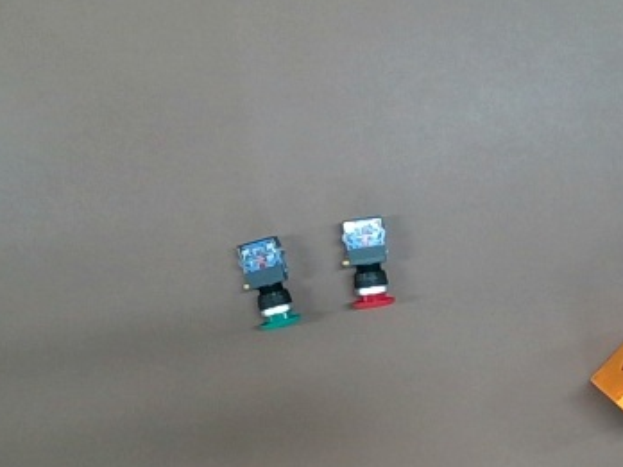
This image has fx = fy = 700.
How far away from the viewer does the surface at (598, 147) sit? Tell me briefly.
That's 59.4cm.
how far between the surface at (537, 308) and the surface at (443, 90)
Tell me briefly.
approx 21.1cm
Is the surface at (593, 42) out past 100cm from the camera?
No
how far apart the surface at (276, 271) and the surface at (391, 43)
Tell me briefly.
About 21.7cm apart.
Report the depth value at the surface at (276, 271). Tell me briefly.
60.2cm, roughly.
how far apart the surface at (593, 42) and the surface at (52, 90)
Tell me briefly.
My estimate is 46.7cm.
